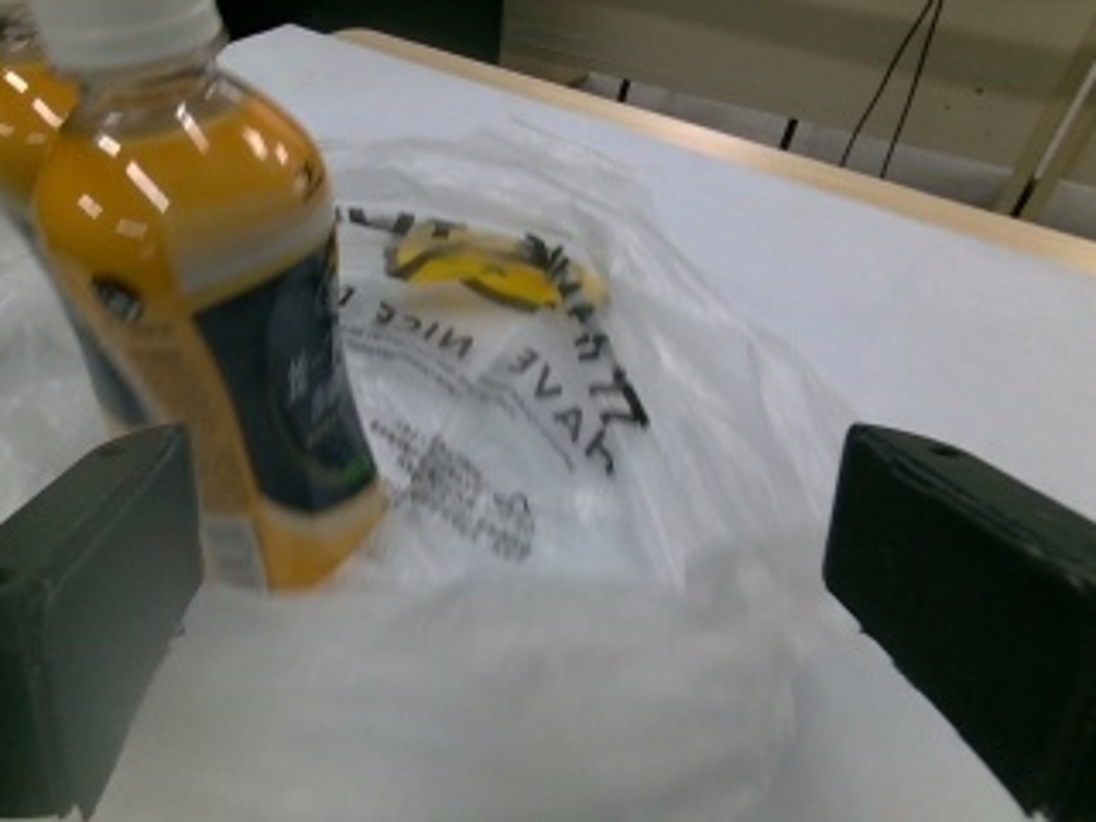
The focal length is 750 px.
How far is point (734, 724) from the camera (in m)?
0.191
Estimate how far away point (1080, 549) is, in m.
0.067
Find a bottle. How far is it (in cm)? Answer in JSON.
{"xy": [186, 200], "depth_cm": 13.4}
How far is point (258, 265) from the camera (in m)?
0.144
